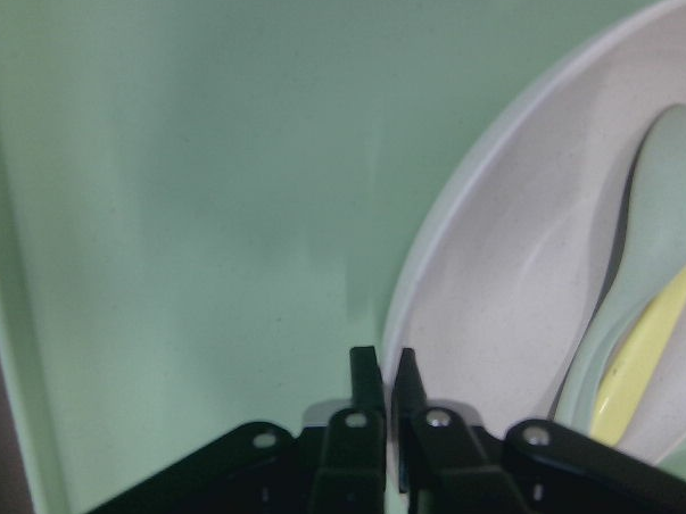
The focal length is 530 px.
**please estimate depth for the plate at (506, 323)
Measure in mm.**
Maybe 194 mm.

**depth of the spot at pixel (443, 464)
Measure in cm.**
Somewhere near 9.8 cm.

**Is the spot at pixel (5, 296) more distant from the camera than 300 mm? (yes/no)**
No

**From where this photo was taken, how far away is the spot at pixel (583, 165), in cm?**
The spot at pixel (583, 165) sits about 17.8 cm away.

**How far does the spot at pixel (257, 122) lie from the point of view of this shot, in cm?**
Estimated at 15.0 cm.

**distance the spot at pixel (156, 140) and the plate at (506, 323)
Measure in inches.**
The distance is about 5.3 in.

